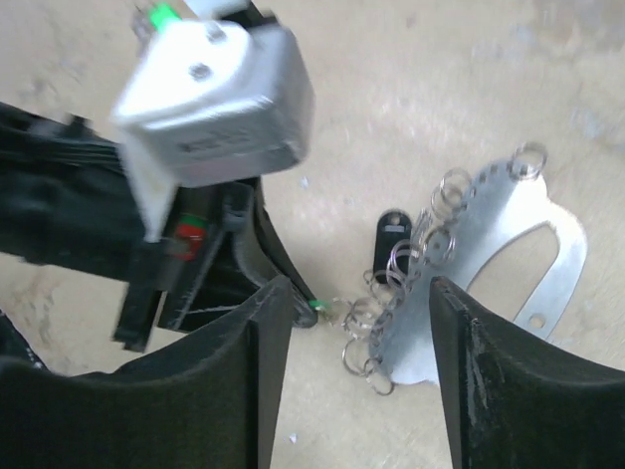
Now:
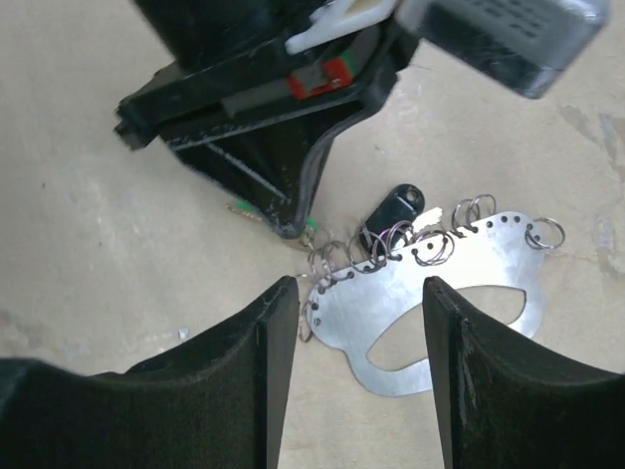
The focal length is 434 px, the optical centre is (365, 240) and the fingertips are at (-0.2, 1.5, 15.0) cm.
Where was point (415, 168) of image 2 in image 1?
[385, 195]
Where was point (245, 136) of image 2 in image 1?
[208, 289]
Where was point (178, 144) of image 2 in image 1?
[174, 325]
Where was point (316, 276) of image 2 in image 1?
[361, 337]
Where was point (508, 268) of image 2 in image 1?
[516, 215]
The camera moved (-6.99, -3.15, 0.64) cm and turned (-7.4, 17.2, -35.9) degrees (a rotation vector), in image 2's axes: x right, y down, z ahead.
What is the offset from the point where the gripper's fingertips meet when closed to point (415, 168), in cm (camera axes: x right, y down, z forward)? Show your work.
Match in image 1: (385, 195)
Lens distortion: small
Without the rotation = (385, 195) rotated by (7.4, -17.2, 35.9) degrees = (302, 120)
Parallax in x = 302 - 415 = -113 px
Pixels from centre = 302 - 365 = -63 px
Depth = (focal length × move right - pixels from centre × move ahead) / parallax = (434 × (-6.99) - (-63) × 0.64) / (-113) = (-3033.66 - (-40.32)) / (-113) = -2993.34 / (-113) = 26.5 cm
Right of the camera = (x - centre x) × depth / focal length = (415 - 365) × 26.5 / 434 = 3.1 cm
Down from the camera = (y - centre y) × depth / focal length = (168 - 240) × 26.5 / 434 = -4.4 cm
Offset = (right, down, depth) - fingertips = (3.1, -4.4, 26.5) - (-0.2, 1.5, 15.0) = (3.3, -5.9, 11.5) cm
Would closing now pinch that exact spot? no
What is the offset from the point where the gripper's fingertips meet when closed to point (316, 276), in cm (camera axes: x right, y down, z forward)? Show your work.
Match in image 1: (361, 337)
Lens distortion: small
Without the rotation = (361, 337) rotated by (7.4, -17.2, 35.9) degrees = (193, 224)
Parallax in x = 193 - 316 = -123 px
Pixels from centre = 193 - 365 = -172 px
Depth = (focal length × move right - pixels from centre × move ahead) / parallax = (434 × (-6.99) - (-172) × 0.64) / (-123) = (-3033.66 - (-110.08)) / (-123) = -2923.58 / (-123) = 23.8 cm
Right of the camera = (x - centre x) × depth / focal length = (316 - 365) × 23.8 / 434 = -2.7 cm
Down from the camera = (y - centre y) × depth / focal length = (276 - 240) × 23.8 / 434 = 2.0 cm
Offset = (right, down, depth) - fingertips = (-2.7, 2.0, 23.8) - (-0.2, 1.5, 15.0) = (-2.5, 0.5, 8.8) cm
Would closing now pinch that exact spot? no
